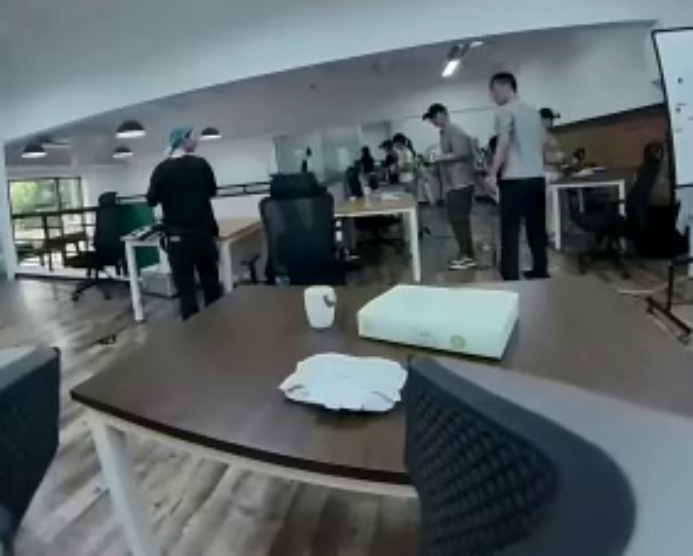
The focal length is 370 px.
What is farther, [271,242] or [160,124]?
[160,124]

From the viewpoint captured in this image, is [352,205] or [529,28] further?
[352,205]

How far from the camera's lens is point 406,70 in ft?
16.940

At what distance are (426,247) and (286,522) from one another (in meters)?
4.091

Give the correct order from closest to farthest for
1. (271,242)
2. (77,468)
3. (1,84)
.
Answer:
(77,468)
(271,242)
(1,84)

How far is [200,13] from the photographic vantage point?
9.959 feet

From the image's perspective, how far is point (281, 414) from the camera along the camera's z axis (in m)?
0.671

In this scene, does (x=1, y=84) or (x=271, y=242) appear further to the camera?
(x=1, y=84)

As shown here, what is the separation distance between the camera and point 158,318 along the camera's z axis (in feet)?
10.063

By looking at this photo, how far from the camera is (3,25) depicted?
267.7 centimetres

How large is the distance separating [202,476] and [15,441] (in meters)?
1.690

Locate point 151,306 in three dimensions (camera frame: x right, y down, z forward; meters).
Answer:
(-1.853, 0.348, 3.329)

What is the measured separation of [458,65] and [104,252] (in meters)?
5.594

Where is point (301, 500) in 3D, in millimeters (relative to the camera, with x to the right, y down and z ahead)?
(-129, 846, 1385)

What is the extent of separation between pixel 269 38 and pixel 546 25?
8.552 feet

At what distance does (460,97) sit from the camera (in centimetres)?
524.2

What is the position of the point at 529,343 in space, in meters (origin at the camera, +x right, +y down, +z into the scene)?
(0.405, 0.152, 0.854)

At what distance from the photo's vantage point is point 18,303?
10.738 feet

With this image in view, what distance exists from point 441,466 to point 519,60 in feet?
18.684

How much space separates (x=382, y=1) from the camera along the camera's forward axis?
2895mm

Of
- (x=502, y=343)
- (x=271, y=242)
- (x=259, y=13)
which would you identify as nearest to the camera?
(x=502, y=343)

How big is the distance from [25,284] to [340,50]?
509.5 centimetres

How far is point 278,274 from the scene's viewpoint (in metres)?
2.577
